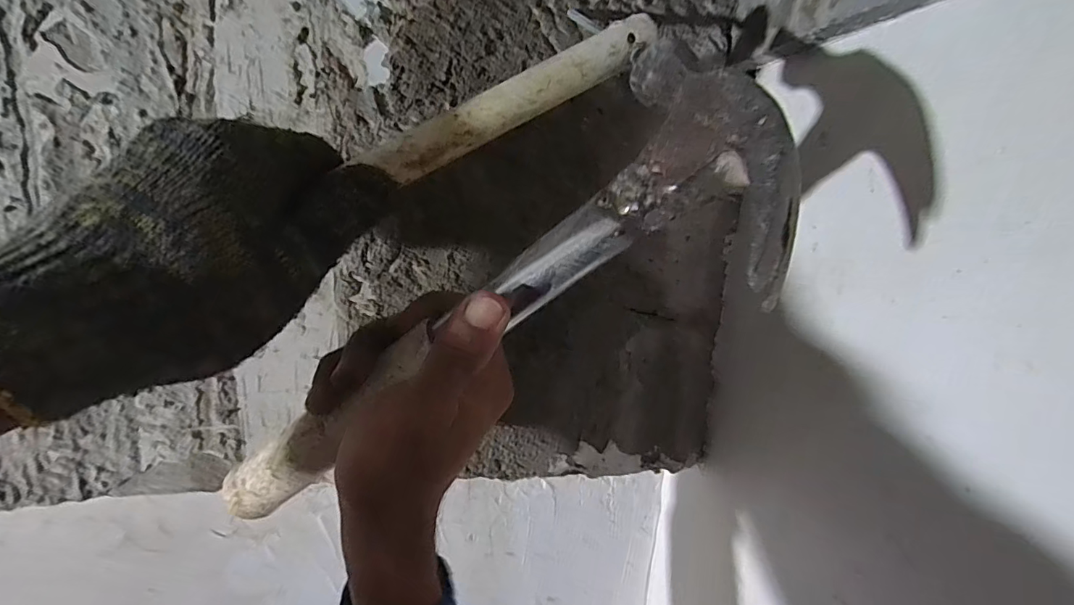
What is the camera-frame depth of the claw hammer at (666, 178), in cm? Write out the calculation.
Opposite edges: (693, 54), (243, 520)
Physical span parallel to the image plane ≈ 27.4 cm
Span in pixels = √((693 - 243)² + (520 - 54)²) = 648 px
Focal length ≈ 500 px
Distance from the camera = focal length · physical span / span in pixels = 500 · 27.4 / 648 = 21.1 cm
